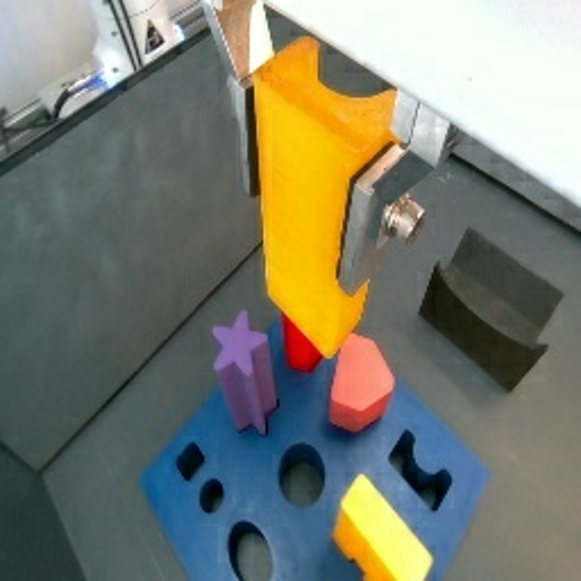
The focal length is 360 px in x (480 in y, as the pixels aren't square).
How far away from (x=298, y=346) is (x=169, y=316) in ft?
0.628

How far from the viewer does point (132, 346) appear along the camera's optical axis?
0.425 meters

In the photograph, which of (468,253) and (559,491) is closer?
(559,491)

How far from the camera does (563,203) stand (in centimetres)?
48.7

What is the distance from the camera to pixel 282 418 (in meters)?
0.348

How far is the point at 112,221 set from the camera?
408 mm

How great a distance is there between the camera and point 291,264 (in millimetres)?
180

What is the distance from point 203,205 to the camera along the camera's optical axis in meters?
0.461

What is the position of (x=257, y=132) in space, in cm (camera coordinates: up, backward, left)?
(4.9, -14.5, 1.1)

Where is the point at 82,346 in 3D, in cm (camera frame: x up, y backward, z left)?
(-4.5, -39.8, 22.7)

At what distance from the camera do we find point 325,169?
0.130 m

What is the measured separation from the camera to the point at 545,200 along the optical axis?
498 mm

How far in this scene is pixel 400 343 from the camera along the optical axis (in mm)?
432

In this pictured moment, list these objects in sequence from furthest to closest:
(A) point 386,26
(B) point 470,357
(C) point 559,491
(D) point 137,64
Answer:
(D) point 137,64
(B) point 470,357
(C) point 559,491
(A) point 386,26

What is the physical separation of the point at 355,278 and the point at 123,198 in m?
0.355

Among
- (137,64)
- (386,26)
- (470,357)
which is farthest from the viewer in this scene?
(137,64)

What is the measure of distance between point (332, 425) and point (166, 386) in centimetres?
20.4

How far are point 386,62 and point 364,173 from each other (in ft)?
0.134

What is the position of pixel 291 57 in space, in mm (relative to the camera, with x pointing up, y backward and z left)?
(68, -136, -3)

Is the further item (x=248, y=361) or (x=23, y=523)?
(x=23, y=523)

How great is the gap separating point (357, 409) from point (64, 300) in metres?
0.323

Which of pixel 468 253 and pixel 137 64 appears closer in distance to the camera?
pixel 468 253

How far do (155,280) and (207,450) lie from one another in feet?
0.588
